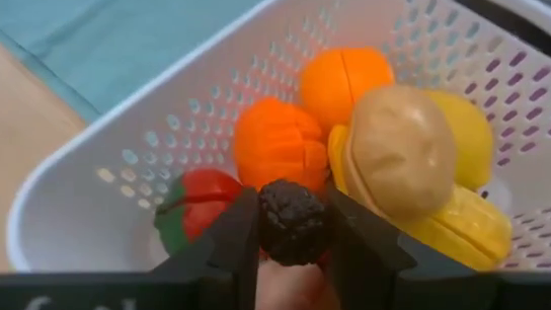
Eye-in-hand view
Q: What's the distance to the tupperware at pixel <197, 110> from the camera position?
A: I'd estimate 14.1 cm.
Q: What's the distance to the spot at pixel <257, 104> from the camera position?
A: I'd estimate 15.7 cm.
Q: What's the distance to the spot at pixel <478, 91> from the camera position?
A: I'd estimate 16.9 cm.
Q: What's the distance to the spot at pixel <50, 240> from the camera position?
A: I'd estimate 10.5 cm.
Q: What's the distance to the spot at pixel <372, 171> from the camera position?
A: I'd estimate 12.3 cm.
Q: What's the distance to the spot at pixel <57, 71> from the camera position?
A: I'd estimate 22.3 cm.
